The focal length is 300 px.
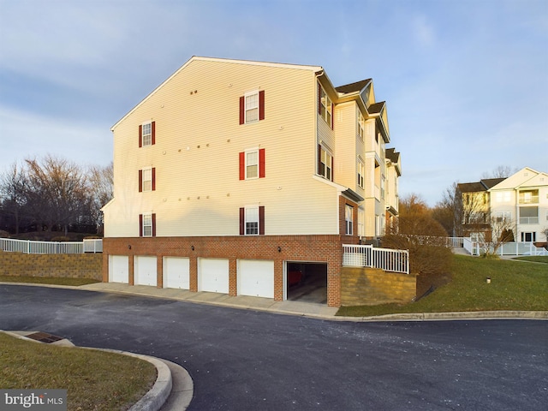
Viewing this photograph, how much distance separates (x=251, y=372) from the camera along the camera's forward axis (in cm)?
647

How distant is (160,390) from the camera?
16.8 feet

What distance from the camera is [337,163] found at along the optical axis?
18281mm

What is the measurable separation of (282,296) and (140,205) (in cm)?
1223

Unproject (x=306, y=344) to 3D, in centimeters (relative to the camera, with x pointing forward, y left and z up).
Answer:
(850, -90, -392)

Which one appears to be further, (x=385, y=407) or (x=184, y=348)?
(x=184, y=348)

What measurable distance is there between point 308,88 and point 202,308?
11.8 m

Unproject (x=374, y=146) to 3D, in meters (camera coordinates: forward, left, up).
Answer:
(22.14, -7.39, 4.31)

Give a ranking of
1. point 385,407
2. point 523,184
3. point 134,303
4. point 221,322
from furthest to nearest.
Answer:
point 523,184
point 134,303
point 221,322
point 385,407

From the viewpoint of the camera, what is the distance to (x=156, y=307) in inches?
544

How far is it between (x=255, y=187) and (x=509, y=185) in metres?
46.0

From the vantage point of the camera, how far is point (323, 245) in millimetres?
14172

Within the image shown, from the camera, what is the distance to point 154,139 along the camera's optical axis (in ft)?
67.2

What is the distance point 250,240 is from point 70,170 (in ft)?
118

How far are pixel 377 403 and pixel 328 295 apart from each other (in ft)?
28.6

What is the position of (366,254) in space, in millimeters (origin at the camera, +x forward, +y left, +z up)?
(13758, -4238, -2246)

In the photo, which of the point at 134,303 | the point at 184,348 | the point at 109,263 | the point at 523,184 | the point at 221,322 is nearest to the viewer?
the point at 184,348

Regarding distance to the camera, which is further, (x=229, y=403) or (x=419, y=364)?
(x=419, y=364)

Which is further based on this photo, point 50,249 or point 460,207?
point 460,207

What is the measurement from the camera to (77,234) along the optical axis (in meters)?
36.5

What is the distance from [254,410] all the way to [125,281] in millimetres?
19005

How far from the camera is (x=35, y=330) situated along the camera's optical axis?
1020cm

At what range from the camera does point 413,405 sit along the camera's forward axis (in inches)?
202
